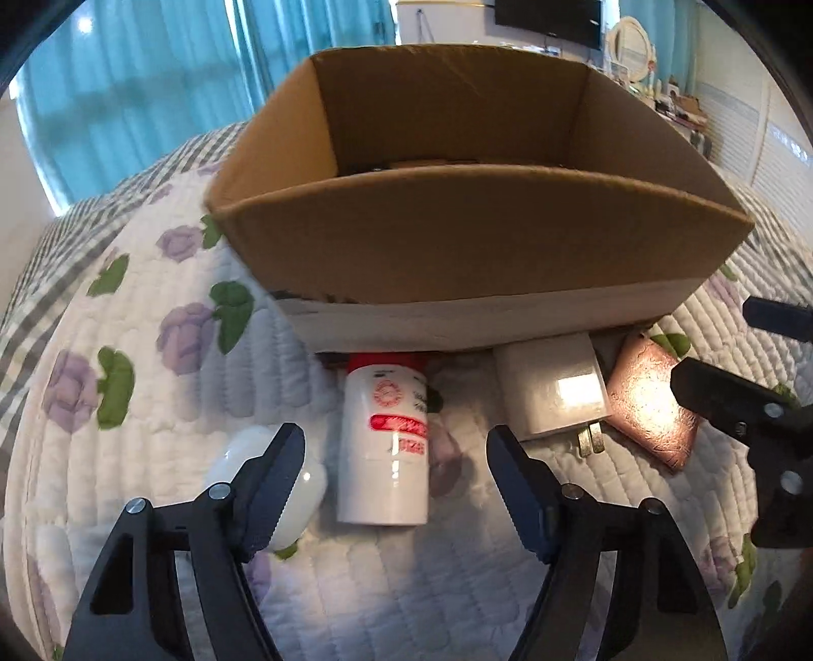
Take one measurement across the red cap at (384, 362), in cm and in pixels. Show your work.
True span ≈ 3.3 cm
Endpoints: (348, 363), (425, 362)
Span in pixels = √((425 − 348)² + (363 − 362)²) = 77 px
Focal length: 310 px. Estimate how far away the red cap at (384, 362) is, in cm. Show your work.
Depth = focal length × true span ÷ span in pixels = 310 × 3.3 ÷ 77 = 13.3 cm
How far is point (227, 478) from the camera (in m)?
0.104
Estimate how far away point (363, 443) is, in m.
0.113
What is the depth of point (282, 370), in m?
0.148
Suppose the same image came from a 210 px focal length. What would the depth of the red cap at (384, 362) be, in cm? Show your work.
Depth = focal length × true span ÷ span in pixels = 210 × 3.3 ÷ 77 = 9.0 cm
